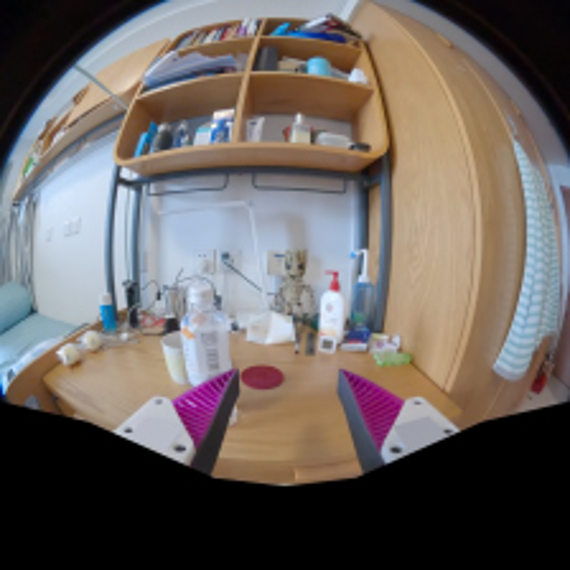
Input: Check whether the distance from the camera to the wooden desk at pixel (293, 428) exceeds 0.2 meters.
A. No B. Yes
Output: B
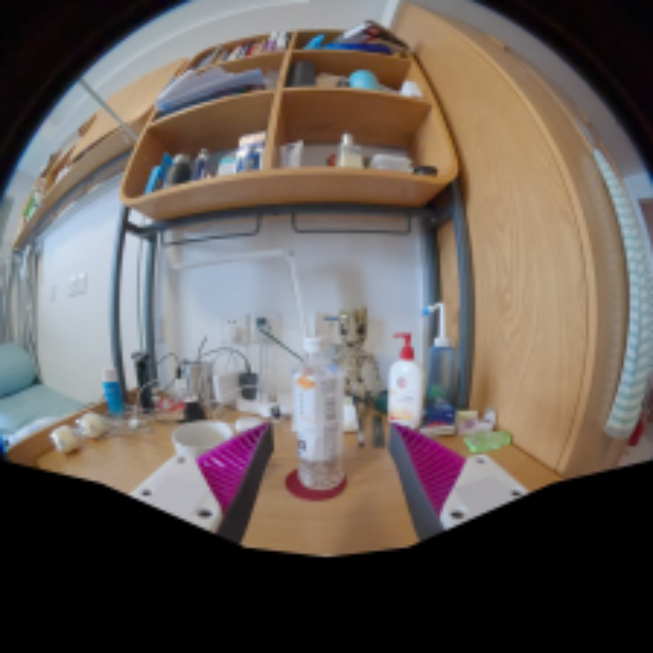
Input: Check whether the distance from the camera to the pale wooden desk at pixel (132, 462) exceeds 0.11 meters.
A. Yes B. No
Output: A
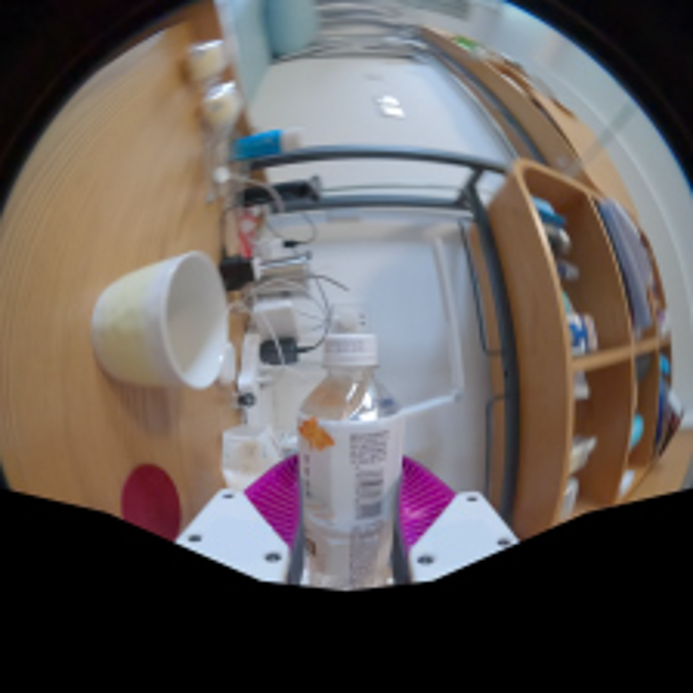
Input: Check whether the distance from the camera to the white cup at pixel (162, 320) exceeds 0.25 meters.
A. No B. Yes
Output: A
